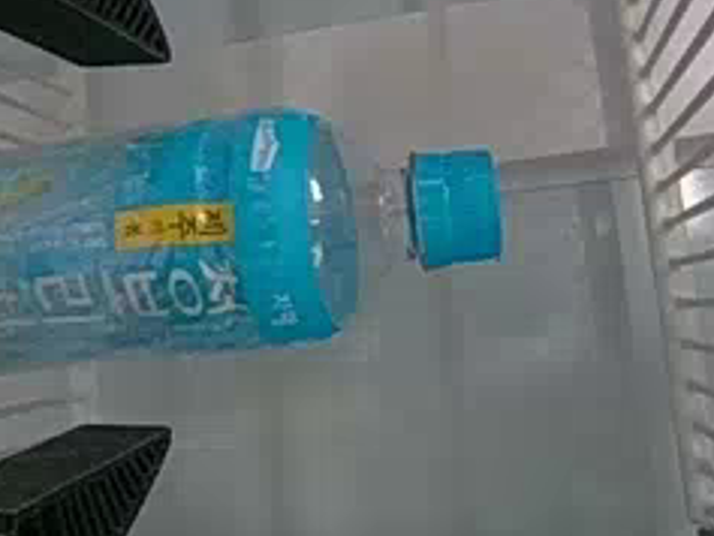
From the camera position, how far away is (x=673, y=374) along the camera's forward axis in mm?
274

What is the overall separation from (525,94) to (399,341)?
0.446 ft

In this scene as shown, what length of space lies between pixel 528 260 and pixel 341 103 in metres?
0.123

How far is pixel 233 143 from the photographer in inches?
6.35

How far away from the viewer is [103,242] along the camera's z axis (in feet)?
0.531

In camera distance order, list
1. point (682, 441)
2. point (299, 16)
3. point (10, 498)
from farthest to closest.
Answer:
point (299, 16) > point (682, 441) > point (10, 498)

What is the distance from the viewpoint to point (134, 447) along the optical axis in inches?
6.07

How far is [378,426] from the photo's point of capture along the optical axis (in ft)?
1.052

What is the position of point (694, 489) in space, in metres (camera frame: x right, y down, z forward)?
(0.142, 0.093, 0.268)

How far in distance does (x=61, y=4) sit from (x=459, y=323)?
0.742 feet

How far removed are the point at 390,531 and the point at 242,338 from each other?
18.6 cm

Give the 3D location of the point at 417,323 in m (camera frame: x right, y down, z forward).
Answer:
(0.030, 0.027, 0.321)

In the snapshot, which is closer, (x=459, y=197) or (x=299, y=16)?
(x=459, y=197)

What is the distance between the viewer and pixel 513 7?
1.031 feet

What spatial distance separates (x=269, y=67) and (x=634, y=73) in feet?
0.596

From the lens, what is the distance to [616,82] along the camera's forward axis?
11.81 inches

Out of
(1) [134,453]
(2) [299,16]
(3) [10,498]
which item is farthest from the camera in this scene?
(2) [299,16]

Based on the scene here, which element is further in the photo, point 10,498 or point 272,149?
point 272,149

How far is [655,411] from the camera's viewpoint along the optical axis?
29.3cm

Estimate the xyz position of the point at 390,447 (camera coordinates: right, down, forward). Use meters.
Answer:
(0.017, 0.086, 0.319)

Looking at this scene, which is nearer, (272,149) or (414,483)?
(272,149)

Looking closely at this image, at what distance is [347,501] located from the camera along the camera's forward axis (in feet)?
1.053

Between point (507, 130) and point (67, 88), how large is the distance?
0.785 ft
